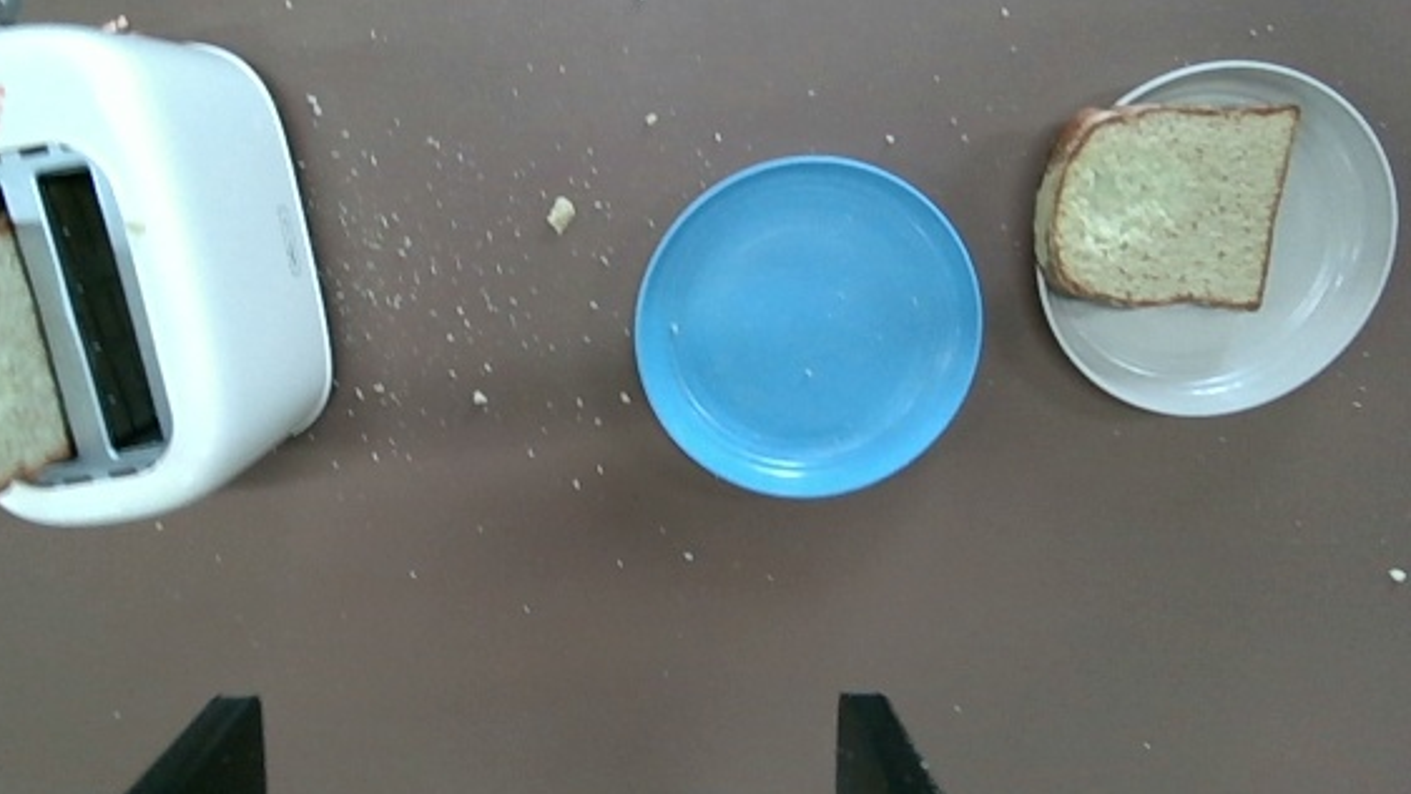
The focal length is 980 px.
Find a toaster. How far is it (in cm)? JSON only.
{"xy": [131, 154], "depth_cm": 41.0}
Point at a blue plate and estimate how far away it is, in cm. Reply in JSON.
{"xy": [812, 297], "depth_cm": 56.9}
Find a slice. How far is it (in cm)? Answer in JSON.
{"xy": [1156, 197], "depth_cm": 52.3}
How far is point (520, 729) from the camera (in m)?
0.639
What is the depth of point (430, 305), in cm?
58.3
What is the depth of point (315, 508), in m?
0.612
